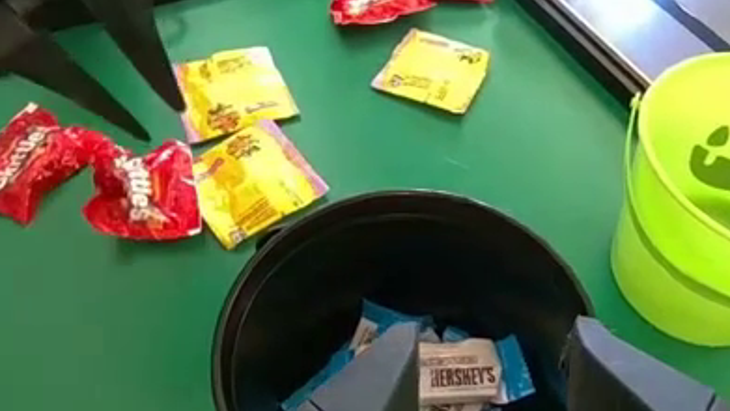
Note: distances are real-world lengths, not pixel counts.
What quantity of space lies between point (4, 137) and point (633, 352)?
47.0 centimetres

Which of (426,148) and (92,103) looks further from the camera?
(426,148)

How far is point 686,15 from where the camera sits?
1979 mm

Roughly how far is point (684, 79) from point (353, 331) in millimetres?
230

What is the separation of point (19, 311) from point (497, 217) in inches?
11.26

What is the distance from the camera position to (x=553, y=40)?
0.520 m

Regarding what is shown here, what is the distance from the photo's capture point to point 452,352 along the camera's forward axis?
0.279 m

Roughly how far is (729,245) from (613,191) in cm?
16.6

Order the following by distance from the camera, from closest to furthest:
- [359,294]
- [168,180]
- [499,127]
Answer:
1. [359,294]
2. [168,180]
3. [499,127]

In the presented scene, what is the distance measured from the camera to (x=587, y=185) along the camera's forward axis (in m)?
0.419

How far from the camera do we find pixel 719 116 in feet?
1.152

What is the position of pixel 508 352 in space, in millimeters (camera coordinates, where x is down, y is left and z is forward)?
(71, -70, 285)

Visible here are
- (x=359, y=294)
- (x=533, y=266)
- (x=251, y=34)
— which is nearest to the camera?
(x=533, y=266)

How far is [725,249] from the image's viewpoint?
0.836 ft

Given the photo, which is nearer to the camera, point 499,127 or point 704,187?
point 704,187

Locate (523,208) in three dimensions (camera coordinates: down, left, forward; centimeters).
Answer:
(0.2, -11.0, 41.0)

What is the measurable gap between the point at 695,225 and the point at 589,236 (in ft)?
0.435

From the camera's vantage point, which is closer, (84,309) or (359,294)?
(359,294)

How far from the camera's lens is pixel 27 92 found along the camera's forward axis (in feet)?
1.605

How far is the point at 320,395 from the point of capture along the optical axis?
0.241ft

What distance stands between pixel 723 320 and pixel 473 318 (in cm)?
13.8

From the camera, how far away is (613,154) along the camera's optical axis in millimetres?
438

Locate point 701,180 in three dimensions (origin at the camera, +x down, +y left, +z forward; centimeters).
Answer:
(-1.7, -22.5, 38.3)
